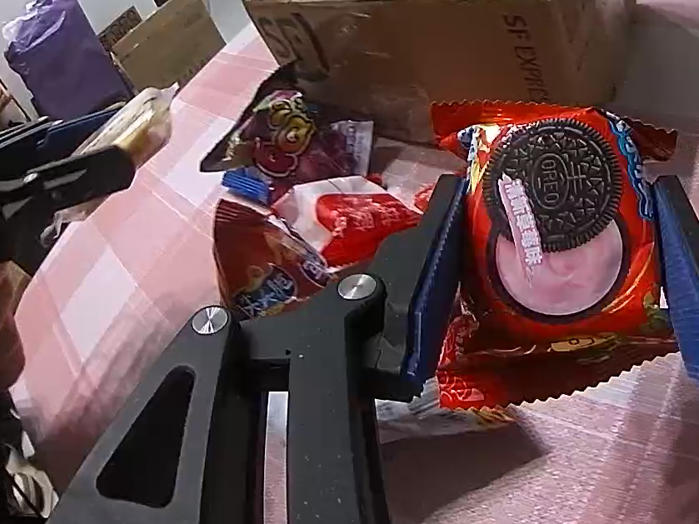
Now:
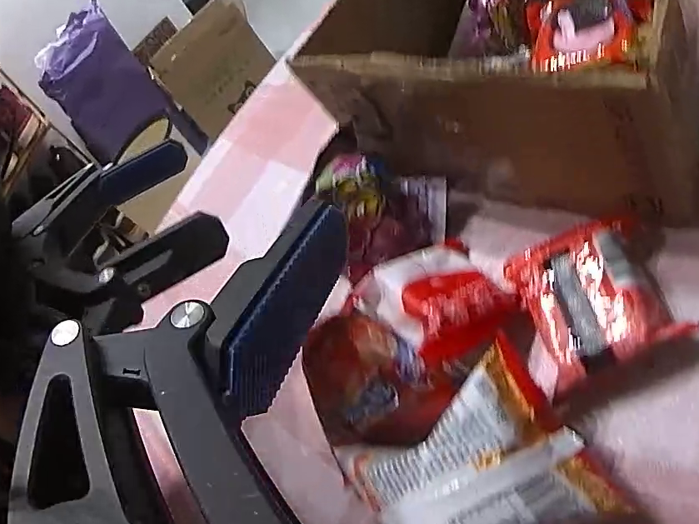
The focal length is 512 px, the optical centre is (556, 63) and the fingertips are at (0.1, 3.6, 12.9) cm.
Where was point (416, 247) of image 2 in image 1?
[338, 175]
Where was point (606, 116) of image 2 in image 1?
[507, 33]
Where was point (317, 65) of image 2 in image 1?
[268, 0]
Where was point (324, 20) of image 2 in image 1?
out of view
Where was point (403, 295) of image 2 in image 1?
[316, 205]
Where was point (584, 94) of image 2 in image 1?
[486, 6]
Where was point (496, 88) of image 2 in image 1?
[414, 4]
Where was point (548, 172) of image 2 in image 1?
[458, 95]
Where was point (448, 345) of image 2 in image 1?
[352, 249]
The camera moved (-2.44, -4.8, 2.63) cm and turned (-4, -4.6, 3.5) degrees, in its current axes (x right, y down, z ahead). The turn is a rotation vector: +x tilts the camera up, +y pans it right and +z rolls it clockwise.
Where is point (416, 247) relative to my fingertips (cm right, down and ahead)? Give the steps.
Same point in image 1: (338, 175)
Lens distortion: large, but it has little effect on this depth
With the camera's turn undone = (338, 175) rotated by (4, 4.6, -3.5) degrees = (393, 147)
Parallax in y = 147 − 247 = -100 px
Pixels from centre = 147 − 63 = 84 px
Depth = (focal length × move down − pixels from centre × move ahead) ÷ parallax = (512 × (-4.8) − 84 × 2.63) ÷ (-100) = (-2457.6 − 220.92) ÷ (-100) = -2678.52 ÷ (-100) = 26.8 cm
Right of the camera ≈ -7.9 cm
Down from the camera ≈ 10.3 cm
From the fingertips = (right, down, depth) − fingertips = (-7.9, 10.3, 26.8) − (0.1, 3.6, 12.9) = (-8.0, 6.7, 13.9) cm
Would the fingertips close on that exact spot? no
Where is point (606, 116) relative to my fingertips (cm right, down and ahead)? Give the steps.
Same point in image 1: (507, 33)
Lens distortion: small
With the camera's turn undone = (507, 33) rotated by (4, 4.6, -3.5) degrees = (545, -1)
Parallax in y = -1 − 116 = -117 px
Pixels from centre = -1 − 63 = -64 px
Depth = (focal length × move down − pixels from centre × move ahead) ÷ parallax = (512 × (-4.8) − (-64) × 2.63) ÷ (-117) = (-2457.6 − (-168.32)) ÷ (-117) = -2289.28 ÷ (-117) = 19.6 cm
Right of the camera = (x − centre x) × depth ÷ focal length = (606 − 556) × 19.6 ÷ 512 = 1.9 cm
Down from the camera = (y − centre y) × depth ÷ focal length = (116 − 63) × 19.6 ÷ 512 = 2.0 cm
From the fingertips = (right, down, depth) − fingertips = (1.9, 2.0, 19.6) − (0.1, 3.6, 12.9) = (1.8, -1.6, 6.7) cm
Would the fingertips close on that exact spot? no
